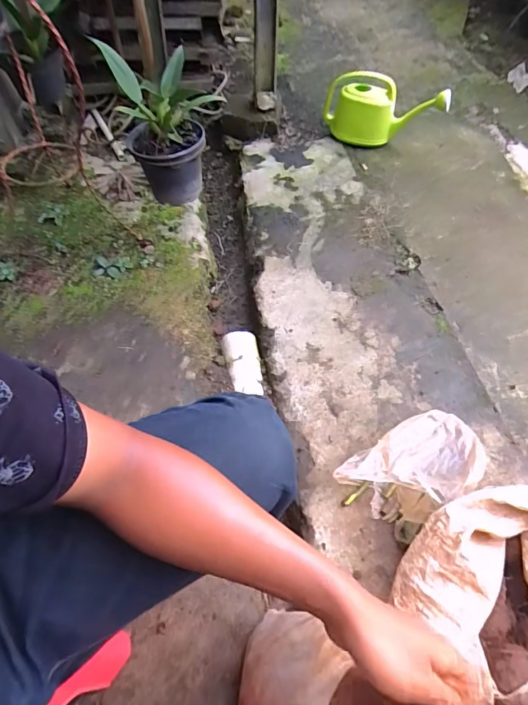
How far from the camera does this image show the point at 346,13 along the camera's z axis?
203.5cm

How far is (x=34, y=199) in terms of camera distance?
126.4cm

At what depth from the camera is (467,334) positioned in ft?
3.34

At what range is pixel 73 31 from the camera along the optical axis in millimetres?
1333

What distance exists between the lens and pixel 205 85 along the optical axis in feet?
5.48

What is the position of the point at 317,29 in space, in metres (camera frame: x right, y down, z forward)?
(0.249, -1.493, 2.021)

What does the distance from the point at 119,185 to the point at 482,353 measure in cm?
111.5

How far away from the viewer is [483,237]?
1.26 m

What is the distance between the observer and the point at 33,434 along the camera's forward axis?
288mm

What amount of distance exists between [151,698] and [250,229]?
42.64 inches

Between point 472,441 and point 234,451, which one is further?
point 472,441

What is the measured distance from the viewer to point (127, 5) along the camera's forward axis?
4.135ft

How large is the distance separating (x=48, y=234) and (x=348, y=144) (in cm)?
100.9

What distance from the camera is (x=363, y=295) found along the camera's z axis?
109.2 cm

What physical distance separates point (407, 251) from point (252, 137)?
28.98 inches

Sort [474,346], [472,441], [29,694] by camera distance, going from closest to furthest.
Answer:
[29,694] < [472,441] < [474,346]

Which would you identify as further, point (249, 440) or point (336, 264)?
point (336, 264)

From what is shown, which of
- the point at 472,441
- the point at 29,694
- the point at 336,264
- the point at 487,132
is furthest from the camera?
the point at 487,132

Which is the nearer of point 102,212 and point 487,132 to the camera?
point 102,212

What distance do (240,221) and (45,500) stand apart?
1129 mm

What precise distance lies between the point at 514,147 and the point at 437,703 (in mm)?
1757

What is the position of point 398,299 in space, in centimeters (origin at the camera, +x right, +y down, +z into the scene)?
(33.1, -13.1, 107.9)

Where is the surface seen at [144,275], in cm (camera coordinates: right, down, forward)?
(-30.9, -19.9, 112.6)
